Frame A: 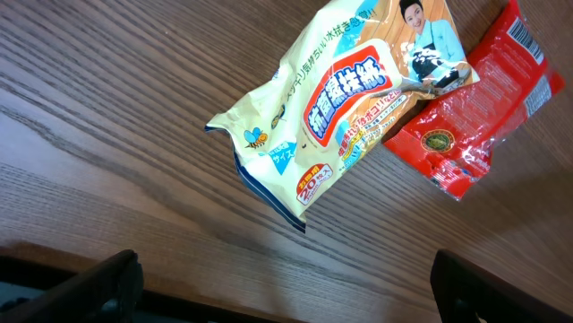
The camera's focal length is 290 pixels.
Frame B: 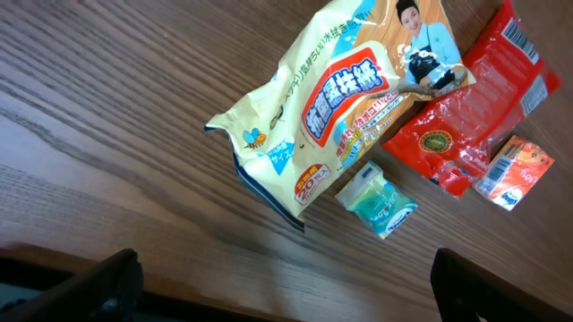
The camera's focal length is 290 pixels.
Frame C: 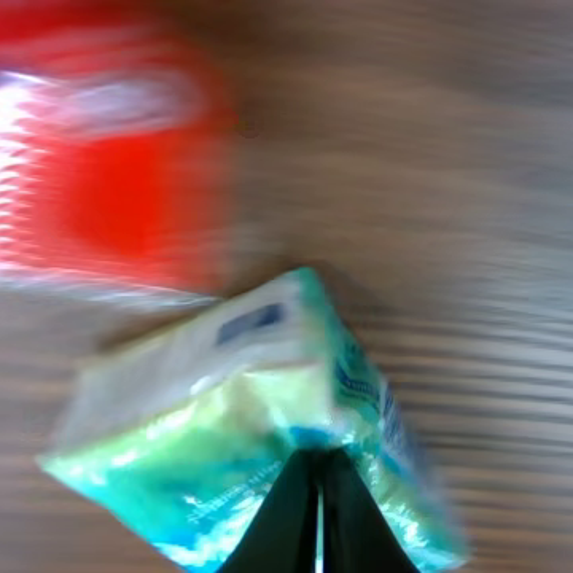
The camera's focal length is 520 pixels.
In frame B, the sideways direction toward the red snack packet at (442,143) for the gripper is right.
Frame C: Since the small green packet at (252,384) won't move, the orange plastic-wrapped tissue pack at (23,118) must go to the right in the image to meet it.
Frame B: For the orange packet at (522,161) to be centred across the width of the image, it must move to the left.
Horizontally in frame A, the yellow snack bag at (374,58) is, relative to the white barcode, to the left.
